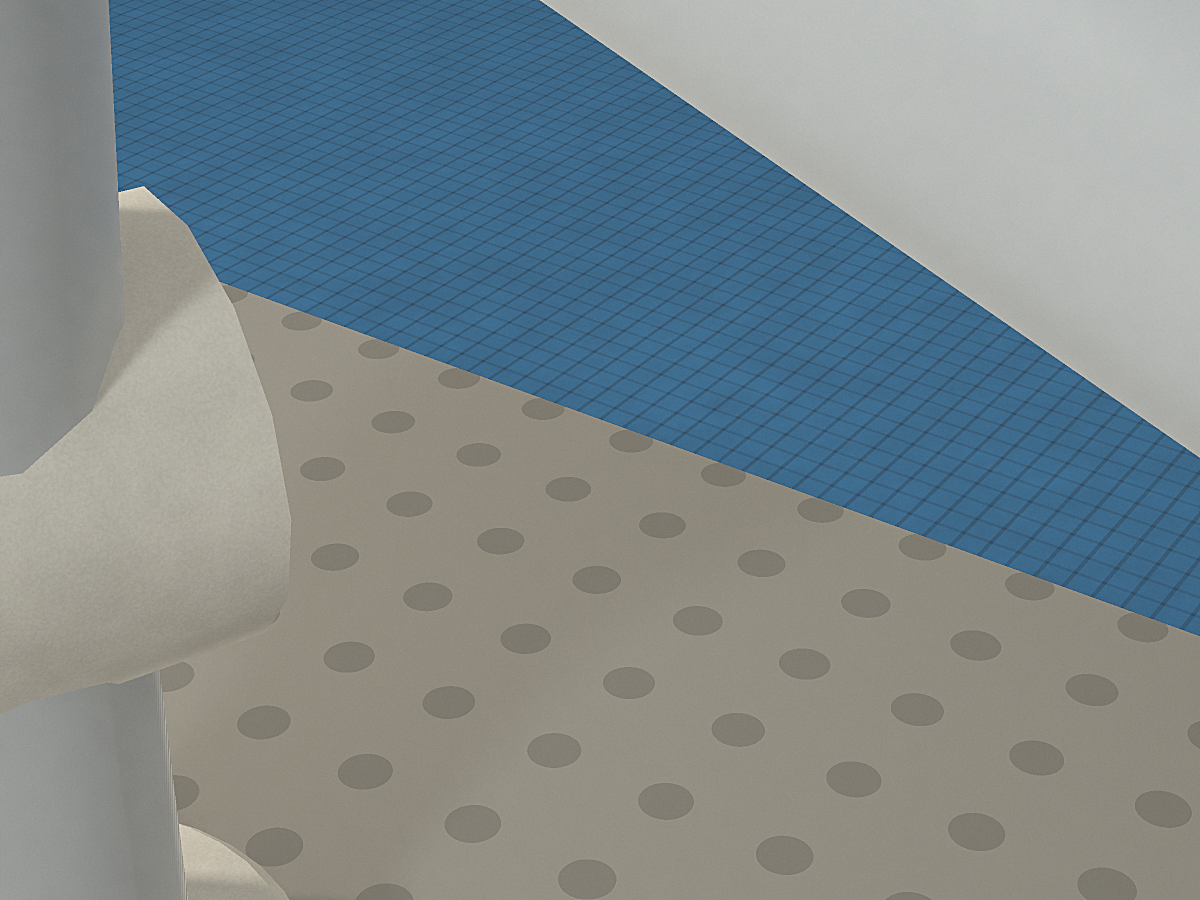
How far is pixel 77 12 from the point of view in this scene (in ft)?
1.222

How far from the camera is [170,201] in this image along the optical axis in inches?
102.06

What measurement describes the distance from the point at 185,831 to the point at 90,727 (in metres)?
0.125

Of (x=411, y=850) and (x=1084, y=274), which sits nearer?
(x=1084, y=274)

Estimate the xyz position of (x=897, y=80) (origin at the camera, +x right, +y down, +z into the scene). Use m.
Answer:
(0.034, -0.043, 0.254)

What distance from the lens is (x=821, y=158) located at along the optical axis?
10.69 inches

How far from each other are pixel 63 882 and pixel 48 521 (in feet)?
0.315

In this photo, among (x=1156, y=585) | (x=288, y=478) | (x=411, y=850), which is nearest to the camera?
(x=411, y=850)

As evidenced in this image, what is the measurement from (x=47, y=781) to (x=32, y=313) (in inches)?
4.42

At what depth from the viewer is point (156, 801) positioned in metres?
0.492

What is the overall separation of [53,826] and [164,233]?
127 millimetres

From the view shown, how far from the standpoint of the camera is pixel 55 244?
39.2 centimetres

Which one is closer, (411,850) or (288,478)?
(411,850)

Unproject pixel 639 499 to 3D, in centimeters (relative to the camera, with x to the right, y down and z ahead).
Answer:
(1.4, 1.8, 77.9)

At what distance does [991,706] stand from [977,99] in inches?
17.85

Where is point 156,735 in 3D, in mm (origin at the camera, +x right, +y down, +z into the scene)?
(-98, 63, 486)

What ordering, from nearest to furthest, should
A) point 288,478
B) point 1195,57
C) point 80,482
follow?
point 1195,57 < point 80,482 < point 288,478

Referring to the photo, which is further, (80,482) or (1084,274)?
(80,482)

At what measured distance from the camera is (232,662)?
697mm

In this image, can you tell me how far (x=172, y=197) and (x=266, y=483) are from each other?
222.6 centimetres

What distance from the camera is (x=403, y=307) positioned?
7.781 feet

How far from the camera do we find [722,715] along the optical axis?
67.6 centimetres

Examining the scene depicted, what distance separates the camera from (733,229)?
253.8 cm
